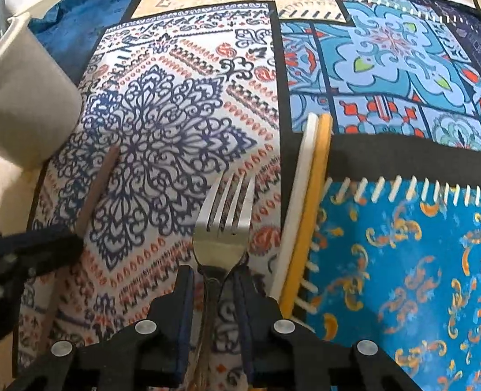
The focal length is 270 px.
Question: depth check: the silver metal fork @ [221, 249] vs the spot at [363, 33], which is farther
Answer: the spot at [363, 33]

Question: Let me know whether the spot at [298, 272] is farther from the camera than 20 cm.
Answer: no

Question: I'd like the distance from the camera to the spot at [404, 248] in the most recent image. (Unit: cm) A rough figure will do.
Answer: 12 cm

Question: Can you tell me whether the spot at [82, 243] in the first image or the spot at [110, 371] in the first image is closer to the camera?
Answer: the spot at [110, 371] in the first image

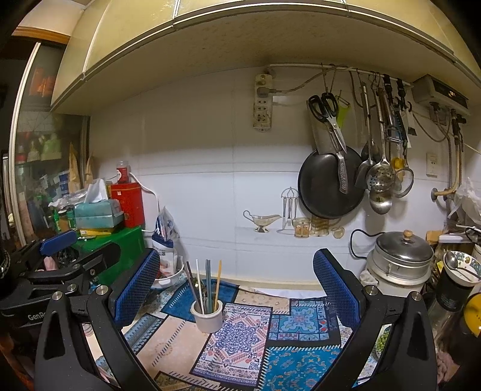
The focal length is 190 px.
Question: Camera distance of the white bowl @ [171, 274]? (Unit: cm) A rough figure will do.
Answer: 63 cm

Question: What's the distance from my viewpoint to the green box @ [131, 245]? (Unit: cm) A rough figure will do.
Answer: 67 cm

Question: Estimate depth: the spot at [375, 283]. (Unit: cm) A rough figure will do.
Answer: 38 cm

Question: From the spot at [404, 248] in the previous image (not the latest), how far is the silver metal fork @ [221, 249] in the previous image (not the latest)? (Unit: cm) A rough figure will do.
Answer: 9 cm

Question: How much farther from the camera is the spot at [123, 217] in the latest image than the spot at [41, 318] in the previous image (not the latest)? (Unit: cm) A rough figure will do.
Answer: 57 cm

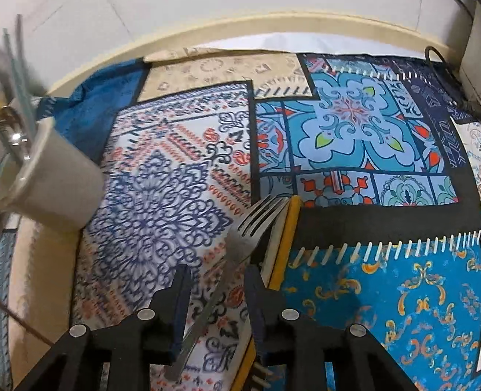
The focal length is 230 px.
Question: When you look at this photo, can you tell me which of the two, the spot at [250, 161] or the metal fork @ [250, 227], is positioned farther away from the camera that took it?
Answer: the spot at [250, 161]

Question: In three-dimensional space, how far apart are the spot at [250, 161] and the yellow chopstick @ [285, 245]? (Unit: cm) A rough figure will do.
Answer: 7 cm

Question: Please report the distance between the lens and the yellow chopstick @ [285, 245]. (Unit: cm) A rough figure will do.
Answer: 15 cm

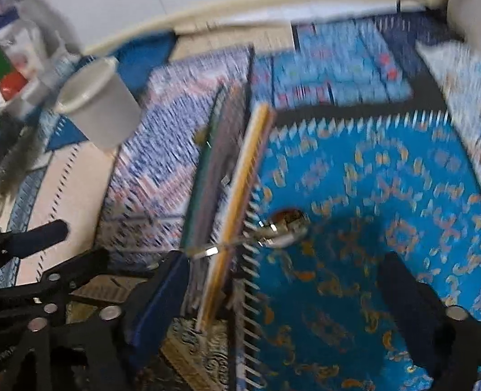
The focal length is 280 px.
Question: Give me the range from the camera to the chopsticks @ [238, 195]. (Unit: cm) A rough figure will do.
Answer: 26 cm

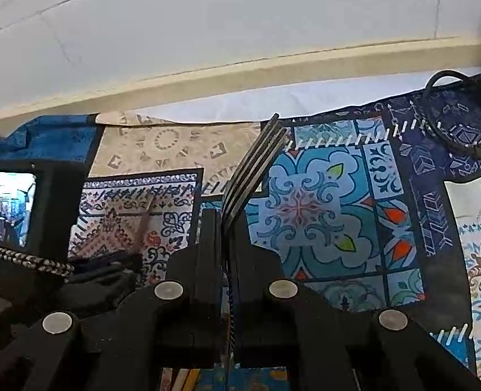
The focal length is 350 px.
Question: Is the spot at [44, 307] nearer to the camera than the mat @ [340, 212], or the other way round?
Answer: the spot at [44, 307]

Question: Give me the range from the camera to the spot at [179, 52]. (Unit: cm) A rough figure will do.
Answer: 37 cm

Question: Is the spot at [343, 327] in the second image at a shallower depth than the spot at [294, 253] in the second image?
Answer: yes

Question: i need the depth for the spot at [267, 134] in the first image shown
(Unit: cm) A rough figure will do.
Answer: 15 cm

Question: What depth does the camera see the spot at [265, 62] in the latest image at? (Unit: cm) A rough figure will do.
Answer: 37 cm

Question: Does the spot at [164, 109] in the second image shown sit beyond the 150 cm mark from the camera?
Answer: no

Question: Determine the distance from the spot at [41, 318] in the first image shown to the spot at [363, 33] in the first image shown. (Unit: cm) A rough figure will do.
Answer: 32 cm

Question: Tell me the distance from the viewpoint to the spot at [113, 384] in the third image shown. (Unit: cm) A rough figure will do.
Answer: 4 cm

